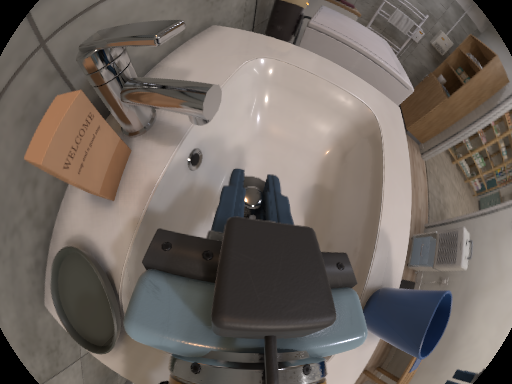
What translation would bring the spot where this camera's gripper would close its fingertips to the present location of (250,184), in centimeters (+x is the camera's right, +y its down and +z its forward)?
(-0.3, -0.1, 1.3)

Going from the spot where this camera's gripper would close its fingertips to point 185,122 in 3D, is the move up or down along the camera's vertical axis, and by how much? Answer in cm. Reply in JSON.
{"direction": "up", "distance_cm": 7.2}

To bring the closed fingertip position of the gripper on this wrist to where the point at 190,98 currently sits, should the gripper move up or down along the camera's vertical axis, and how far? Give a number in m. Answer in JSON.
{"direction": "up", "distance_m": 0.055}

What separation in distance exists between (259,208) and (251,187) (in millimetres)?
26

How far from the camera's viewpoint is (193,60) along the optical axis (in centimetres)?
20.9

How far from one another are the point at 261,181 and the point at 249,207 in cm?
3.9

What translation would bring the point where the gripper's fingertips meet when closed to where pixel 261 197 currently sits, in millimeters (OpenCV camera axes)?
(7, 11, -9)

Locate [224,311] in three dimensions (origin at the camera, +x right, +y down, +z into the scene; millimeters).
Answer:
(-7, 26, 31)

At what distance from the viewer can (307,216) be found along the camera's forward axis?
276mm

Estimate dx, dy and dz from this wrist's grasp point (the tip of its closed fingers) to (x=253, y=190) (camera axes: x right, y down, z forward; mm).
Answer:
(0, 5, -9)

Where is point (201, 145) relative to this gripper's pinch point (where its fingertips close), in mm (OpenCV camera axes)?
(-66, -52, 48)

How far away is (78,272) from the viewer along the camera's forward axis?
0.106 meters

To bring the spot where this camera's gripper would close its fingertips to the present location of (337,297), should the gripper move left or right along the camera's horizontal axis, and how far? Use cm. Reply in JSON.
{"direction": "right", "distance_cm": 3.6}

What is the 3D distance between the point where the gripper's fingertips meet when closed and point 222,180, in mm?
112

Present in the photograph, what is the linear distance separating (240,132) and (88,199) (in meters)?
0.244

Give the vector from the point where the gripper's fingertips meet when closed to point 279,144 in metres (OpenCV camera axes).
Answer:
(0.045, -0.079, 0.146)

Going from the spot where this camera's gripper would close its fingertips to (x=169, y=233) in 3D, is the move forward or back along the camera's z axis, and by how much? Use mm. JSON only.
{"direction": "back", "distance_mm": 90}

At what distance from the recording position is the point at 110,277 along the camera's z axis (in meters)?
0.119

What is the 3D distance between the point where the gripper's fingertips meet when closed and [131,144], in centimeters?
14.8

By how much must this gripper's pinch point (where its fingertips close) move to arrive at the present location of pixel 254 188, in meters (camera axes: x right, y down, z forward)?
(0.001, 0.004, -0.008)
